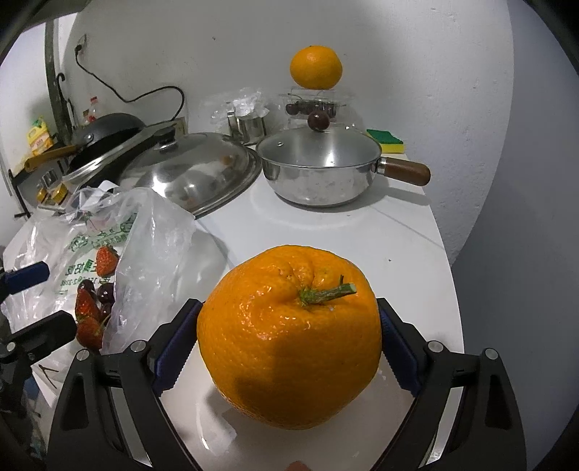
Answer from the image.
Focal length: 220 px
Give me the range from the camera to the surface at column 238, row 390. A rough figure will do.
Around 7 cm
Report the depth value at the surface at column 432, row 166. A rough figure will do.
Around 48 cm
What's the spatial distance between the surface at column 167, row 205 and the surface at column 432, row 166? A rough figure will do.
Around 60 cm
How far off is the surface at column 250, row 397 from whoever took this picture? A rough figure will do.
Around 7 cm
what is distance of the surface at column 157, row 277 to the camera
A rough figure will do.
Around 15 cm
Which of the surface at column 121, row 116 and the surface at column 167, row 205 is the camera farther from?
The surface at column 121, row 116
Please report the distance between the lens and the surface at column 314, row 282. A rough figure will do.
Around 8 cm
